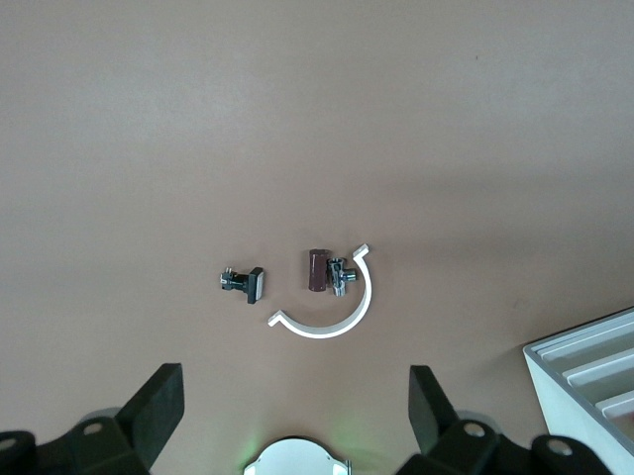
Could you check whether the shiny metal fitting is right or left of the gripper in this image? -> Right.
Are the jaws located left of the black clip in this frame? (Y/N) -> N.
